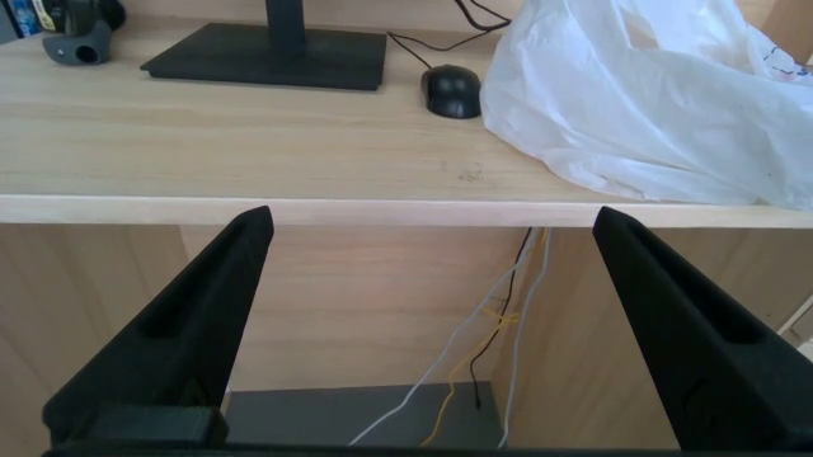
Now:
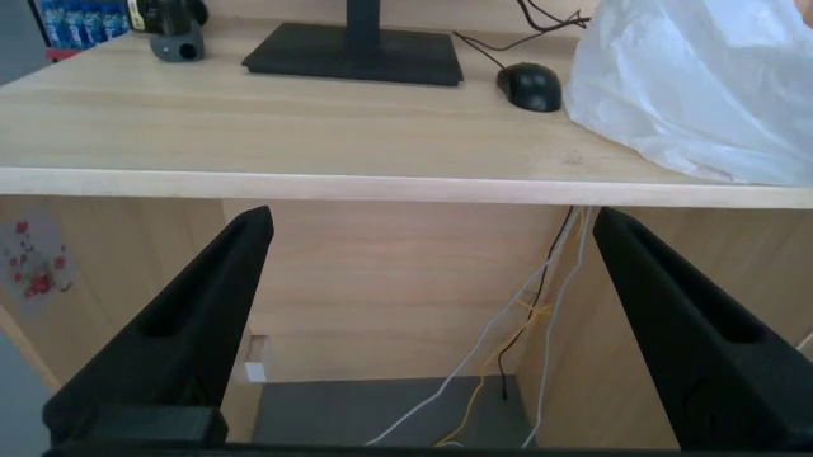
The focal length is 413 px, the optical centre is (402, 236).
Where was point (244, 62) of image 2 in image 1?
[144, 66]
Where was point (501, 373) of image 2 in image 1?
[473, 380]
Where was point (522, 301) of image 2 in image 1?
[489, 309]
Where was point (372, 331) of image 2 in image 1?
[338, 339]
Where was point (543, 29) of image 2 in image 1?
[485, 28]
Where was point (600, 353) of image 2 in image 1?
[563, 363]
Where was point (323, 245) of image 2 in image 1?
[280, 252]
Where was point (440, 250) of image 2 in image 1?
[402, 257]
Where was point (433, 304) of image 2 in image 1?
[399, 310]
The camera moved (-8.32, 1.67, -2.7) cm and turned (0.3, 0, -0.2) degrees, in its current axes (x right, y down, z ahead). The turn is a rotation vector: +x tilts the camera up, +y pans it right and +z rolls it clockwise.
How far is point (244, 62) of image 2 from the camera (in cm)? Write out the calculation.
Same point in image 1: (144, 66)
Lens distortion: small
With the camera's turn undone = (144, 66) rotated by (-0.3, 0, 0.2) degrees = (145, 68)
Disparity in x = 145 - 244 = -99 px
Pixels from centre = 145 - 402 = -257 px
Depth = (focal length * move right - pixels from centre * move ahead) / disparity = (413 * (-8.32) - (-257) * (-2.7)) / (-99) = (-3436.16 - 693.9) / (-99) = -4130.06 / (-99) = 41.7 cm
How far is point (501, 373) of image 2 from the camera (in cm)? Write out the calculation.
Same point in image 1: (473, 380)
Lens distortion: small
With the camera's turn undone = (473, 380) rotated by (-0.3, 0, 0.2) degrees = (473, 383)
Disparity in x = 473 - 501 = -28 px
Pixels from centre = 473 - 402 = 71 px
Depth = (focal length * move right - pixels from centre * move ahead) / disparity = (413 * (-8.32) - 71 * (-2.7)) / (-28) = (-3436.16 - (-191.7)) / (-28) = -3244.46 / (-28) = 115.9 cm
